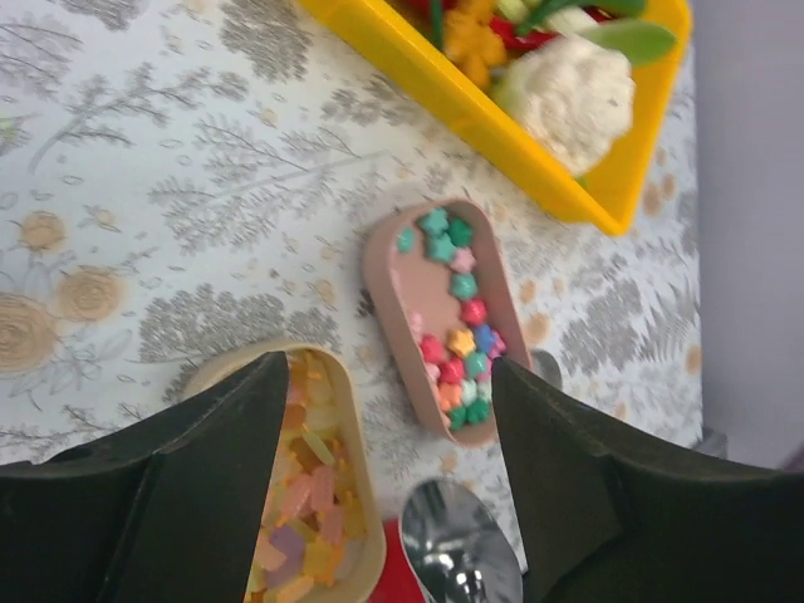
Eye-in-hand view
- the floral cloth at 205,153 camera depth: 0.294 meters
